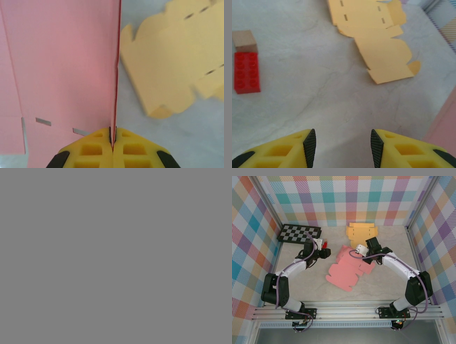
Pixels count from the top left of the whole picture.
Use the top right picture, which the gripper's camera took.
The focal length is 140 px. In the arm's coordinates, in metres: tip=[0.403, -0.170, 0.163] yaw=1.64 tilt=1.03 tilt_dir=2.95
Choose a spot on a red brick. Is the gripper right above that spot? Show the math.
Red brick: at (246, 71)
Spot straight below the gripper: (306, 151)
Error right in the image ≈ -0.106 m
Error up in the image ≈ 0.105 m
Image right, in the arm's axes = (cos(yaw), sin(yaw)) = (cos(1.64), sin(1.64)) = (-0.069, 0.998)
Image up, in the arm's axes = (-sin(yaw), cos(yaw)) = (-0.998, -0.069)
Move = error right × image right + error up × image up = -0.106 × (-0.069, 0.998) + 0.105 × (-0.998, -0.069) = (-0.097, -0.113) m
Target = tip + move = (0.403, -0.170) + (-0.097, -0.113) = (0.306, -0.283) m
Length of the move = √((-0.097)² + (-0.113)²) = 0.149 m
Lined up (within 0.02 m)? 0.149 ≥ 0.02, so no
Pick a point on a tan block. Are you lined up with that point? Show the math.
Tan block: at (244, 40)
Spot straight below the gripper: (306, 151)
Error right in the image ≈ -0.122 m
Error up in the image ≈ 0.153 m
Image right, in the arm's axes = (cos(yaw), sin(yaw)) = (cos(1.64), sin(1.64)) = (-0.069, 0.998)
Image up, in the arm's axes = (-sin(yaw), cos(yaw)) = (-0.998, -0.069)
Move = error right × image right + error up × image up = -0.122 × (-0.069, 0.998) + 0.153 × (-0.998, -0.069) = (-0.144, -0.132) m
Target = tip + move = (0.403, -0.170) + (-0.144, -0.132) = (0.259, -0.302) m
Length of the move = √((-0.144)² + (-0.132)²) = 0.195 m
Lined up (within 0.02 m)? 0.195 ≥ 0.02, so no
